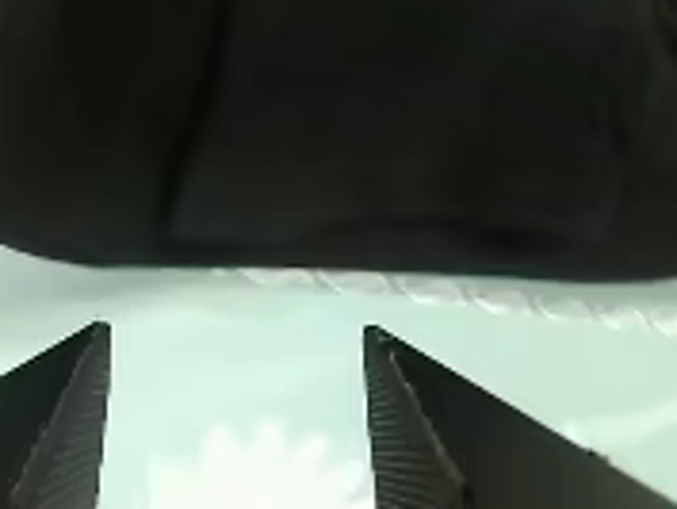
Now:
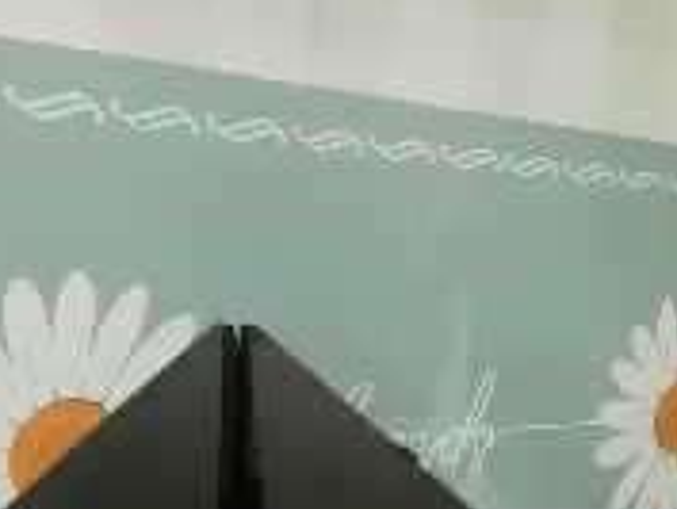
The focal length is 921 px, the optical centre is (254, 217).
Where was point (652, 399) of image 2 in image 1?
out of view
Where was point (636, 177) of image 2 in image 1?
out of view
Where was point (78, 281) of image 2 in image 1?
[271, 433]
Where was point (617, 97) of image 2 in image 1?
out of view
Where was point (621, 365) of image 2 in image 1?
out of view
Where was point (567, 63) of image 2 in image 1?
out of view
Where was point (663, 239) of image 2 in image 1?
out of view
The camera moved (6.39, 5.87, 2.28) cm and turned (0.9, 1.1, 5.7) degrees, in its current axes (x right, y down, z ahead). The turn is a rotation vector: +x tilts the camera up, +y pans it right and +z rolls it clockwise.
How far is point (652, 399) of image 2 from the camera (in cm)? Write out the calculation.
Same point in image 1: out of view, so can't triangulate
Depth ≈ 43.2 cm
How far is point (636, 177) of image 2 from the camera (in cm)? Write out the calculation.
Same point in image 1: out of view, so can't triangulate
Depth ≈ 41.5 cm
